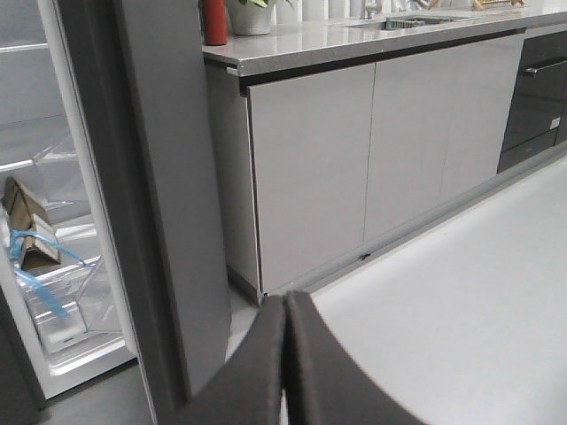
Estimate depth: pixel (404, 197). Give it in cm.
Close to 175.9 cm.
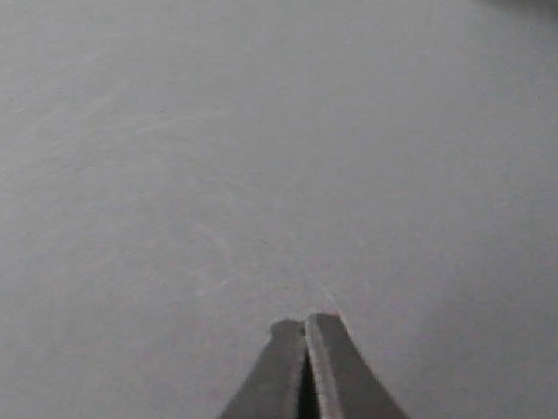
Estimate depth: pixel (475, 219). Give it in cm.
Close to 27.4 cm.
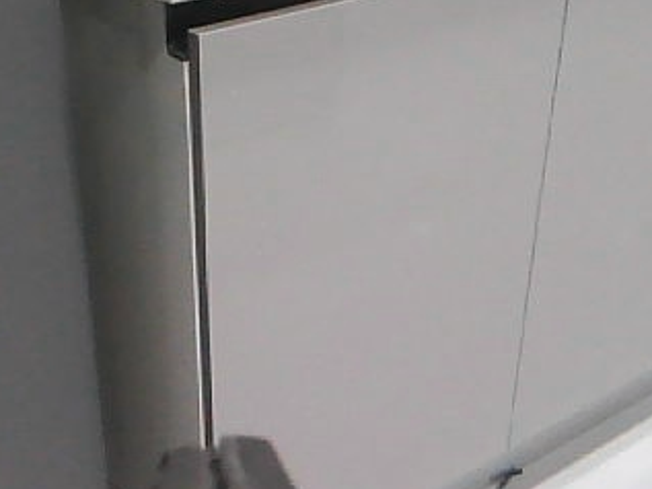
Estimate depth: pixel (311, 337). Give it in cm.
Close to 104.3 cm.
